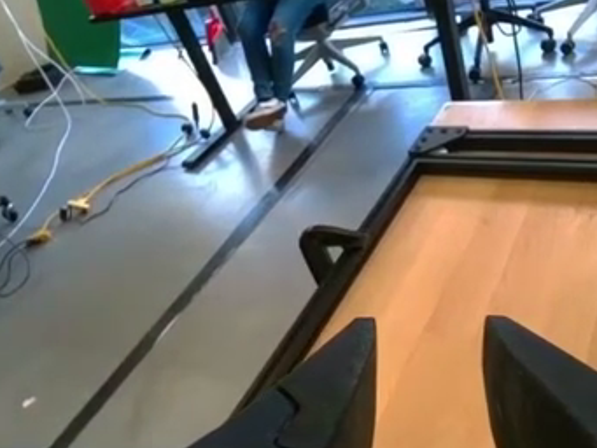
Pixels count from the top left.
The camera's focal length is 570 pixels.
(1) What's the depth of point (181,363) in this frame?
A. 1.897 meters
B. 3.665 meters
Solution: A
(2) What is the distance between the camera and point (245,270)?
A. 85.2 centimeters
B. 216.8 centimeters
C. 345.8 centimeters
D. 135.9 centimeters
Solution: B
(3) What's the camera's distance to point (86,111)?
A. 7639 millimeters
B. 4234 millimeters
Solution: B
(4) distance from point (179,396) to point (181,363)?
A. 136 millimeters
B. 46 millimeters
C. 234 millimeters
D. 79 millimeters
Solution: A
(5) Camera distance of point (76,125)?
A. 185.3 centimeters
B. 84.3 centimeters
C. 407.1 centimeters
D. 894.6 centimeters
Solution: C
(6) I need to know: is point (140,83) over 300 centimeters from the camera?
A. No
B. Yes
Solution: B
